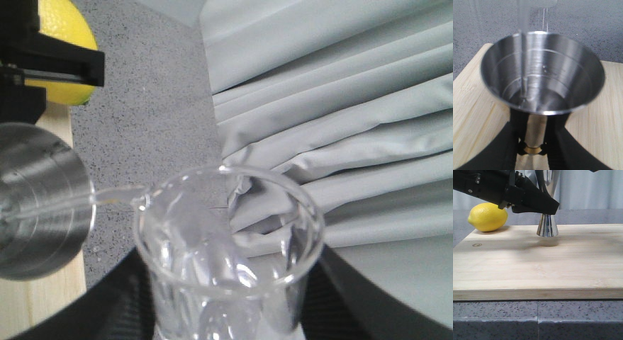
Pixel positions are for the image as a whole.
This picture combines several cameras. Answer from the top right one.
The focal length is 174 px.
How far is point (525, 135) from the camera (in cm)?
8.3
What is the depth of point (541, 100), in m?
0.097
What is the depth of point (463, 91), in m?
0.232
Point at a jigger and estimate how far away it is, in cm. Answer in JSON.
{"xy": [543, 72], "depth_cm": 9.4}
